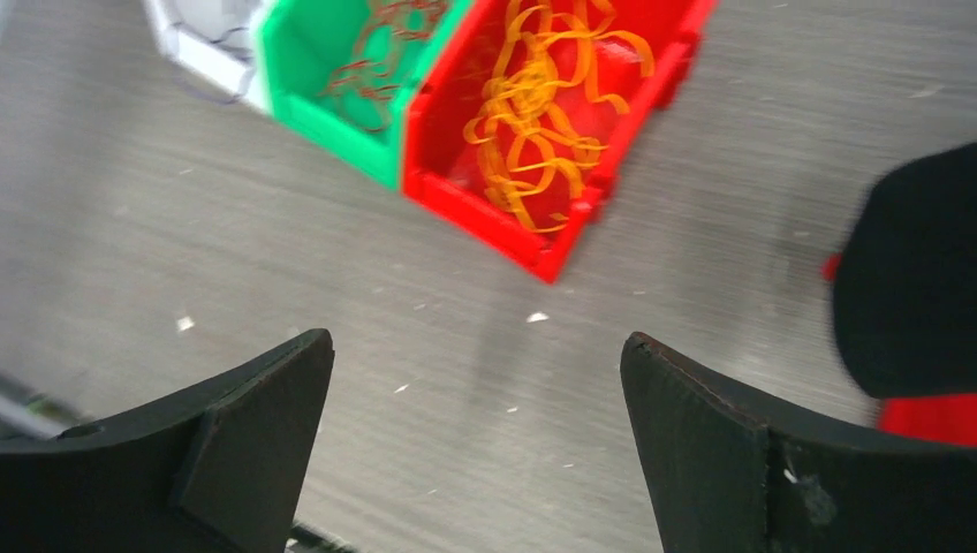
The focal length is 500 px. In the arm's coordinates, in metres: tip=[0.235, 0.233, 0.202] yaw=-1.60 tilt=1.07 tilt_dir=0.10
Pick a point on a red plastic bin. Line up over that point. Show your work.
Red plastic bin: at (537, 252)
Spot straight below the gripper: (546, 359)
Error right in the picture ≈ 0.001 m
Error up in the picture ≈ 0.062 m
Picture right, in the arm's axes = (cos(yaw), sin(yaw)) = (cos(-1.60), sin(-1.60)) = (-0.029, -1.000)
Picture up, in the arm's axes = (-sin(yaw), cos(yaw)) = (1.000, -0.029)
Move = error right × picture right + error up × picture up = 0.001 × (-0.029, -1.000) + 0.062 × (1.000, -0.029) = (0.062, -0.003) m
Goal = tip + move = (0.235, 0.233) + (0.062, -0.003) = (0.297, 0.230) m
Length of the move = √(0.062² + (-0.003)²) = 0.062 m
Lined up to begin with (within 0.02 m)? 0.062 ≥ 0.02, so no
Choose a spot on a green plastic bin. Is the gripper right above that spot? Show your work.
Green plastic bin: at (310, 31)
Spot straight below the gripper: (546, 359)
Error right in the picture ≈ -0.147 m
Error up in the picture ≈ 0.221 m
Picture right, in the arm's axes = (cos(yaw), sin(yaw)) = (cos(-1.60), sin(-1.60)) = (-0.029, -1.000)
Picture up, in the arm's axes = (-sin(yaw), cos(yaw)) = (1.000, -0.029)
Move = error right × picture right + error up × picture up = -0.147 × (-0.029, -1.000) + 0.221 × (1.000, -0.029) = (0.225, 0.141) m
Goal = tip + move = (0.235, 0.233) + (0.225, 0.141) = (0.460, 0.374) m
Length of the move = √(0.225² + 0.141²) = 0.266 m
Lined up (within 0.02 m)? 0.266 ≥ 0.02, so no
